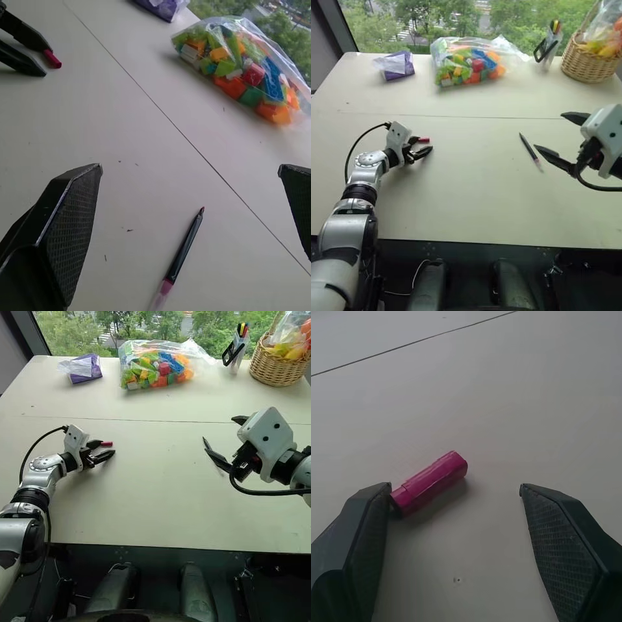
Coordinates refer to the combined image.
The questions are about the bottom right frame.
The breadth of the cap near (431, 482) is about 0.011 m.
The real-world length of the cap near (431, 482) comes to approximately 0.032 m.
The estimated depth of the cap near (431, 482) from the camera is 0.097 m.
